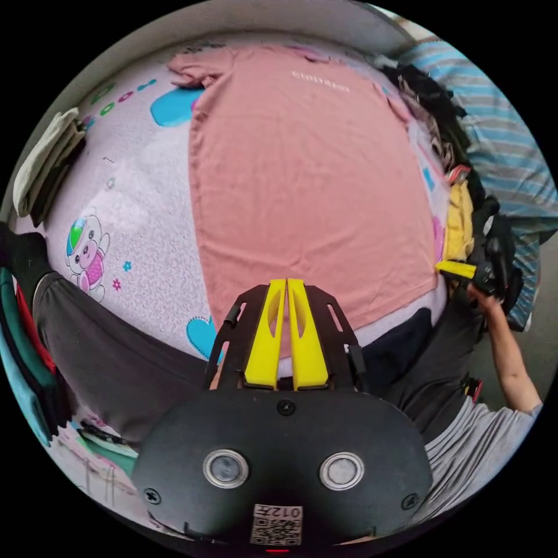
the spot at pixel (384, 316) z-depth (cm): 30.2
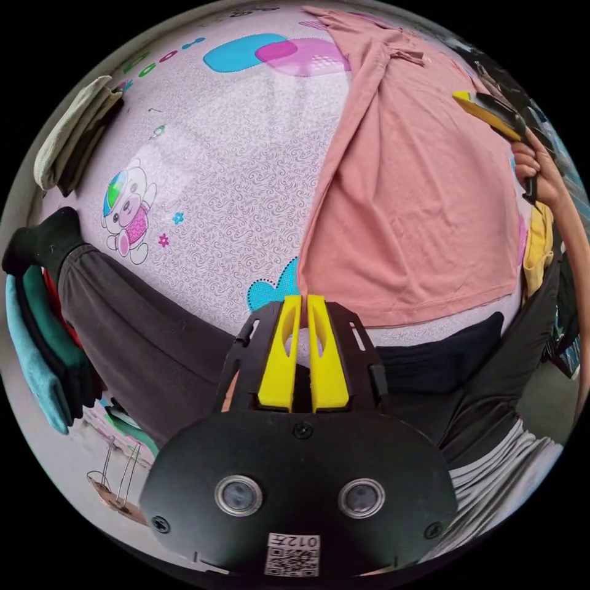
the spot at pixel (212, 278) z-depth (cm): 18.6
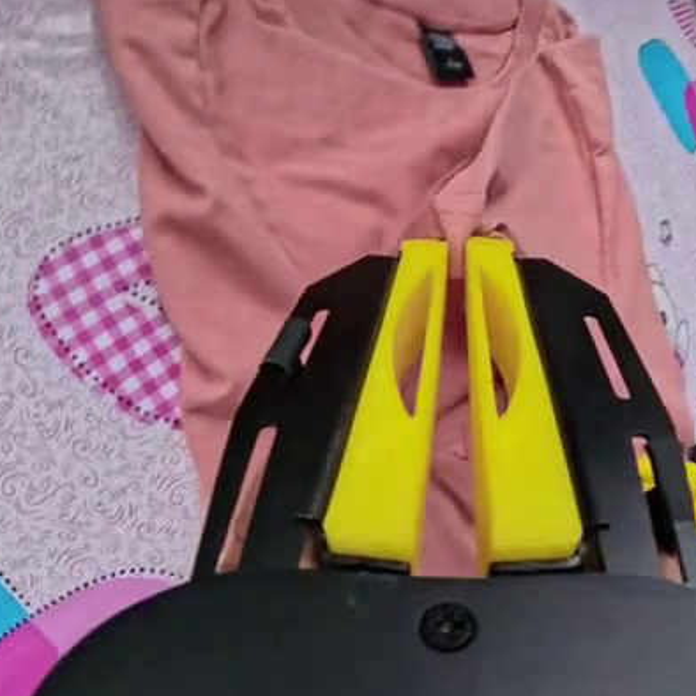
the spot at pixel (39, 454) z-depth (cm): 18.7
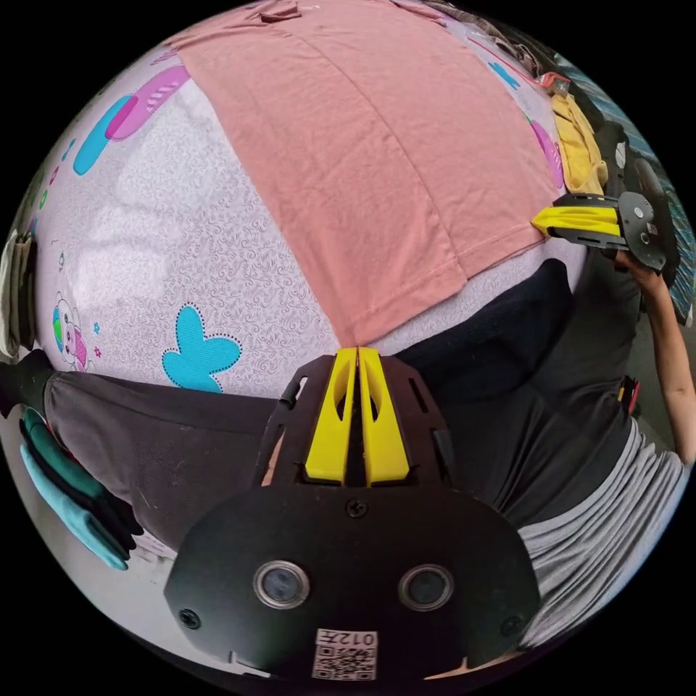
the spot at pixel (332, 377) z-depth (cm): 10.0
